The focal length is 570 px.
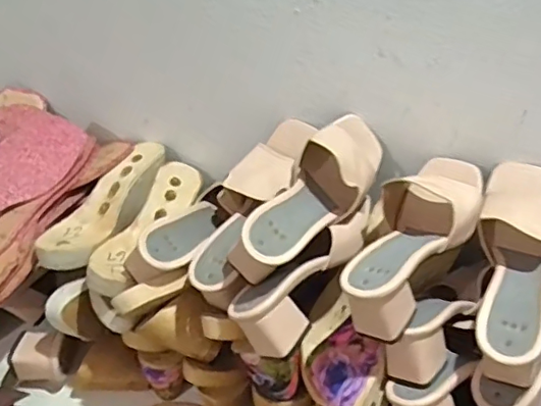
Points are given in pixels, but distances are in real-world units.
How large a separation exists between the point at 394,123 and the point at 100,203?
15.37 inches

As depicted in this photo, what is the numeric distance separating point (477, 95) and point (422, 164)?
98mm

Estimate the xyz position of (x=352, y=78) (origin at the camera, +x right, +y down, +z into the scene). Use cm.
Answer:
(9.2, -14.0, 64.3)

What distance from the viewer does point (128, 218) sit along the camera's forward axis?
733 millimetres

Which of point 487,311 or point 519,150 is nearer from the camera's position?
point 487,311

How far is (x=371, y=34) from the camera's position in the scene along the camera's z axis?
0.601 metres

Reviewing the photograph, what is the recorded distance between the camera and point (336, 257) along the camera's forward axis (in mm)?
586

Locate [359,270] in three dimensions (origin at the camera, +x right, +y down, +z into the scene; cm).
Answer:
(8.1, 6.2, 52.0)

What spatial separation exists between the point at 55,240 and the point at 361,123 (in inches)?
15.32

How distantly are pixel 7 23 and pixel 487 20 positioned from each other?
0.737 m

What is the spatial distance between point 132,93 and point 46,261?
295mm

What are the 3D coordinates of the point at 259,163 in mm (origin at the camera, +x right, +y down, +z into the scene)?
(-13, -46, 672)

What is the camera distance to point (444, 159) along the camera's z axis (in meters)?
0.642

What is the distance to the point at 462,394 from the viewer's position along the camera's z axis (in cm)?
58.0

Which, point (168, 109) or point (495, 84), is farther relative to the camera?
point (168, 109)

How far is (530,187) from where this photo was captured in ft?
1.993

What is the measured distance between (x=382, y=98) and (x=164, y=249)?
0.959 feet

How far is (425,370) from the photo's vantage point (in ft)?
1.773

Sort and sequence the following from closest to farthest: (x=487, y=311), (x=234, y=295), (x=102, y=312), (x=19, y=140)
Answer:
(x=487, y=311), (x=234, y=295), (x=102, y=312), (x=19, y=140)

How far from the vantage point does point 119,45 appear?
854 mm

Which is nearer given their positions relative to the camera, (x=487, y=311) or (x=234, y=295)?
(x=487, y=311)

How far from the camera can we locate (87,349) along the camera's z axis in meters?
0.747

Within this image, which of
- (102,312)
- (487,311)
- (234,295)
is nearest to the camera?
(487,311)
